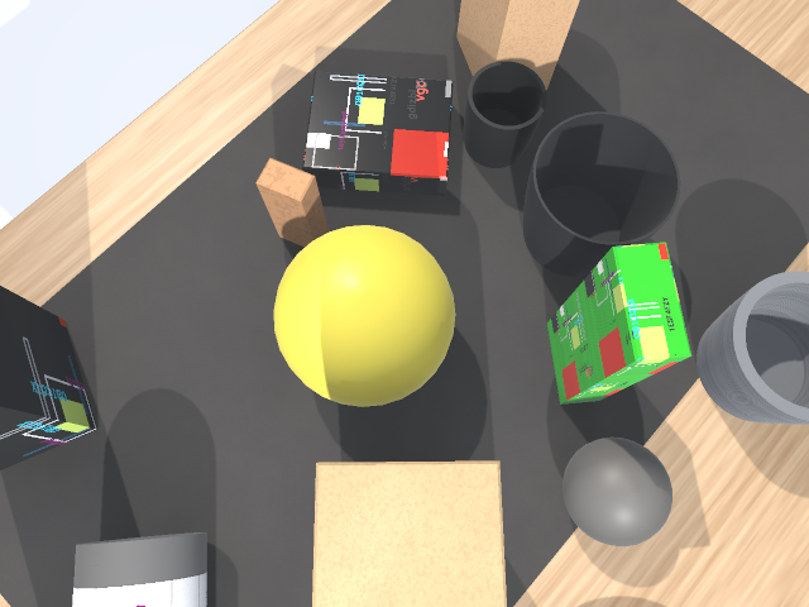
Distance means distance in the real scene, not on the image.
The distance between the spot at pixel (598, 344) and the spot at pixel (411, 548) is 4.4 inches.
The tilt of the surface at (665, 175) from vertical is 3°.
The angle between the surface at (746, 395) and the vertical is 5°.
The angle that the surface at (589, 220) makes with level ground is 0°.
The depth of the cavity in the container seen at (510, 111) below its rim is 1.3 inches.
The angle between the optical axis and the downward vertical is 17°.
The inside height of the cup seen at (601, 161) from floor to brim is 2.1 inches.
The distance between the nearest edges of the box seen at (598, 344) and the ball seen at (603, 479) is 0.7 inches.
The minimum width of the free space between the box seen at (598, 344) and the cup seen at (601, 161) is 0.6 inches.
